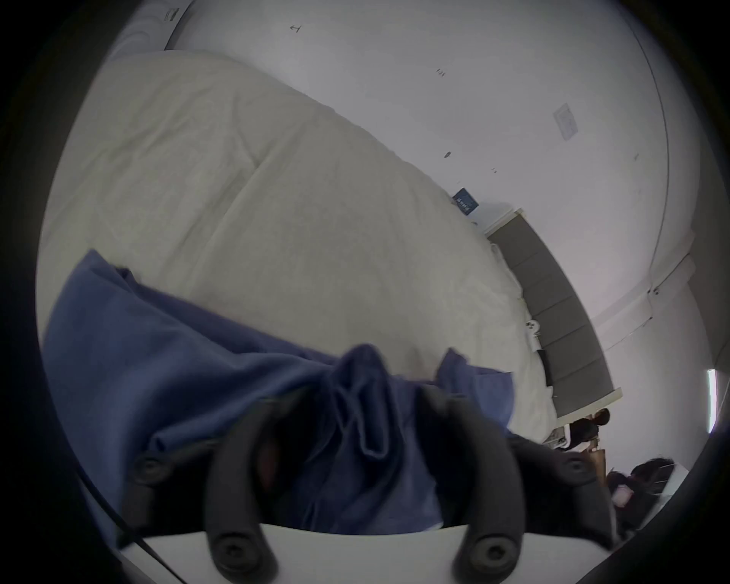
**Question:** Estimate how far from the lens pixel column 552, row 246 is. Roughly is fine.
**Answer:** Pixel column 552, row 246 sits about 137 cm away.

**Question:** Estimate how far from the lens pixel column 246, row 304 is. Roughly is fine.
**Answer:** Pixel column 246, row 304 sits about 13 cm away.

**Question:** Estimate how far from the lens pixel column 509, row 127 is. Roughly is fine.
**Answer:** Pixel column 509, row 127 sits about 75 cm away.

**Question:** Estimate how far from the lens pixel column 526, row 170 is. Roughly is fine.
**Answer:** Pixel column 526, row 170 sits about 93 cm away.

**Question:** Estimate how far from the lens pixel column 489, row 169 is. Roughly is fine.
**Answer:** Pixel column 489, row 169 sits about 97 cm away.

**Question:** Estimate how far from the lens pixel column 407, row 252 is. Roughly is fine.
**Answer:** Pixel column 407, row 252 sits about 32 cm away.

